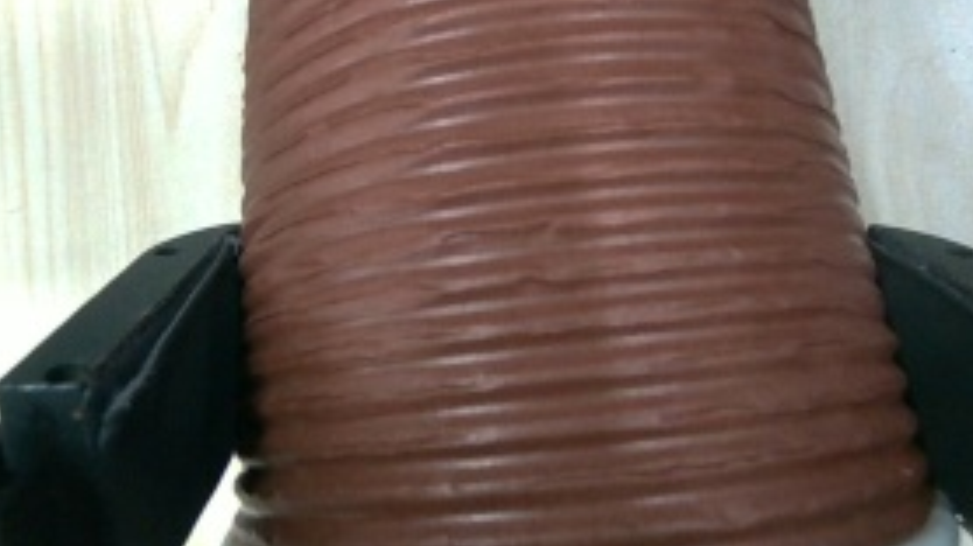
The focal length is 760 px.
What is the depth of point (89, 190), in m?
0.221
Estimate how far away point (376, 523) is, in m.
0.063
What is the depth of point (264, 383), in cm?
7.6
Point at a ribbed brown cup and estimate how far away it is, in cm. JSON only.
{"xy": [586, 411], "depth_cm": 6.0}
